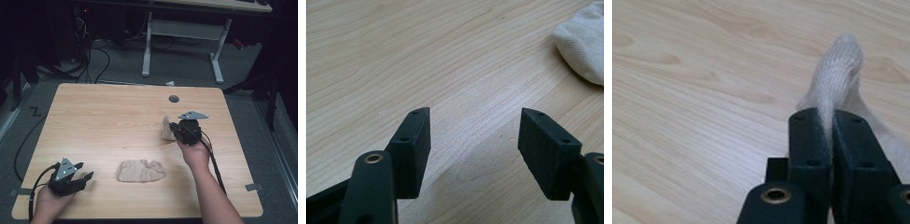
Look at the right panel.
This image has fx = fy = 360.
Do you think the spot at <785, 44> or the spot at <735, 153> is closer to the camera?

Looks like the spot at <735, 153>.

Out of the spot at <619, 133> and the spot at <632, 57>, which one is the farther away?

The spot at <632, 57> is further.

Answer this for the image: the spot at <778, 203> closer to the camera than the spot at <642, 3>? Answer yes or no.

yes

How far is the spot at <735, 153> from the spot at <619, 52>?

Around 140 mm, point to point.

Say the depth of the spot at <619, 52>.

It's 302 mm away.

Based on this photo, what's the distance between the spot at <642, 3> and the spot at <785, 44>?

Somewhere around 141 mm.

